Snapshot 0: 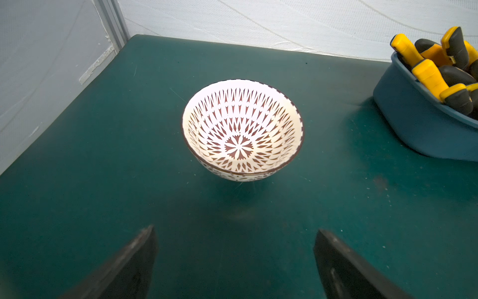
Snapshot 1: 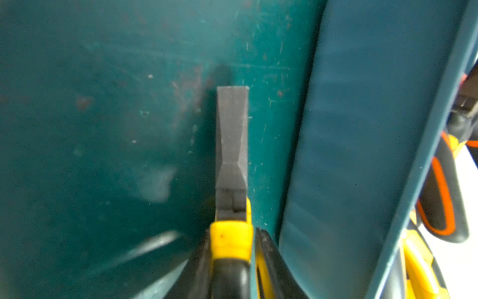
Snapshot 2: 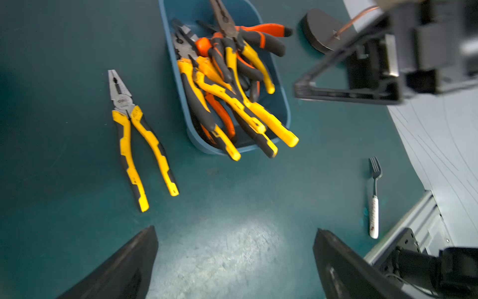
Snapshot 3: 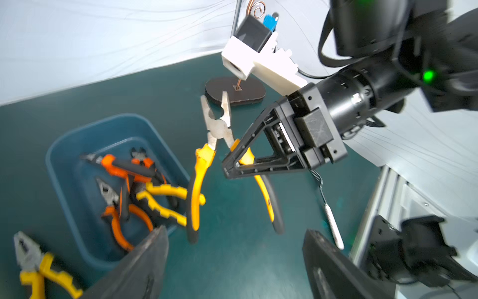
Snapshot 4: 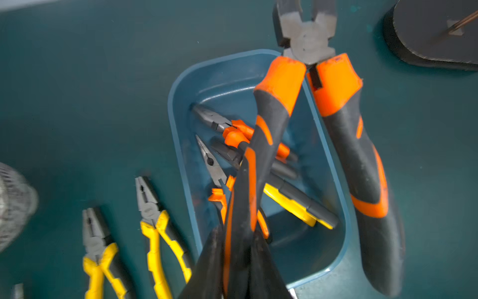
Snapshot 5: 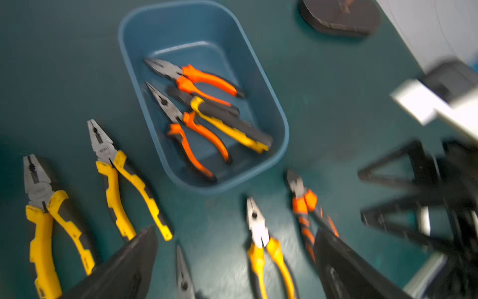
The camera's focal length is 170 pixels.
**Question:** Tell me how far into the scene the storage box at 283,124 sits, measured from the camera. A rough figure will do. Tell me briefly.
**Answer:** I'd estimate 22 centimetres.

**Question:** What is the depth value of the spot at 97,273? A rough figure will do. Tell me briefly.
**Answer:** The spot at 97,273 sits about 6 centimetres away.

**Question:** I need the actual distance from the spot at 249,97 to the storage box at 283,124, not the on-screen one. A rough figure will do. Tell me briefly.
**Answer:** Estimated: 9 centimetres.

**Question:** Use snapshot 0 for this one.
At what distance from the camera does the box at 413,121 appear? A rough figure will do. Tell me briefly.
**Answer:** Close to 21 centimetres.

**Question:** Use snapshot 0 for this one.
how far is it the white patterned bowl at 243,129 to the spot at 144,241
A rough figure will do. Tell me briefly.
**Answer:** roughly 15 centimetres

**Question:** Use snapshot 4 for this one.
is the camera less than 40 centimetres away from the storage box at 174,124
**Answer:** Yes.

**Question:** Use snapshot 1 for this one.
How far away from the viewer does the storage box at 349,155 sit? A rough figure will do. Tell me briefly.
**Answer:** It's roughly 9 centimetres from the lens.

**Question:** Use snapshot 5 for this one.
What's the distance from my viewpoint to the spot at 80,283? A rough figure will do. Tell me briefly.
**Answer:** 6 centimetres from the camera.

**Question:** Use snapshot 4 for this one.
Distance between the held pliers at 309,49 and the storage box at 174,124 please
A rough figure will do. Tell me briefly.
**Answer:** ~15 centimetres

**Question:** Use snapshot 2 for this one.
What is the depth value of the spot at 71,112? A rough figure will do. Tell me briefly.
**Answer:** Maybe 21 centimetres.

